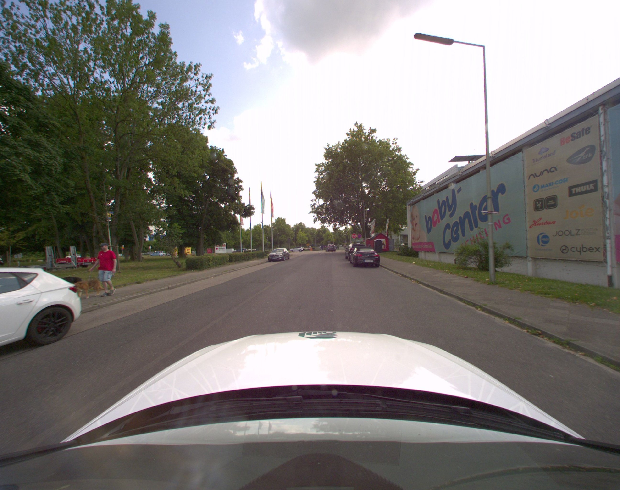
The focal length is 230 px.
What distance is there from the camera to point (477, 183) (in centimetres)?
1727

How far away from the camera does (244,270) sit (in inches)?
657

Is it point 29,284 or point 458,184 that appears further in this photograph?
point 458,184

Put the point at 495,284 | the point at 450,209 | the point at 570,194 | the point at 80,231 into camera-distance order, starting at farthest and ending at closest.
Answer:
the point at 80,231 → the point at 450,209 → the point at 570,194 → the point at 495,284

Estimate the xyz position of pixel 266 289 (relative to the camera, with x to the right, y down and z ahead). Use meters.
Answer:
(-1.70, 1.61, 8.25)

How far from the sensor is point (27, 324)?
3828 millimetres

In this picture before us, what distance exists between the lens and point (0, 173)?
9.68 metres

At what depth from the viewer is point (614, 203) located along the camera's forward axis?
8.98 m

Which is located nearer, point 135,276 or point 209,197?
point 135,276

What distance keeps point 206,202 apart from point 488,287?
121 ft

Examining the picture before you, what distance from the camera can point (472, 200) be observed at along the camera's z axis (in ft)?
58.2

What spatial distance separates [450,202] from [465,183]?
2571 mm

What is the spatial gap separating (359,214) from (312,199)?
448 inches

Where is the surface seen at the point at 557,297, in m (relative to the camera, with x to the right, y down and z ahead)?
(6.14, 1.36, 5.86)

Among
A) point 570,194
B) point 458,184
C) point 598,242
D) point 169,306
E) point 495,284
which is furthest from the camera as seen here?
point 458,184

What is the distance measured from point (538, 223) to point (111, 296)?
1974cm

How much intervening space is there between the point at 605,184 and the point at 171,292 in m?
17.7

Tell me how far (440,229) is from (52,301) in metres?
25.9

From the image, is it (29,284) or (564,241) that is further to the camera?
(564,241)

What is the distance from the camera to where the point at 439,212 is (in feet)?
76.3

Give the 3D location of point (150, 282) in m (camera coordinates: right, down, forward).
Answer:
(-8.13, 1.91, 11.54)

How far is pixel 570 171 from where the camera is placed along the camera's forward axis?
1059 centimetres

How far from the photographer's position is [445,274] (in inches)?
426
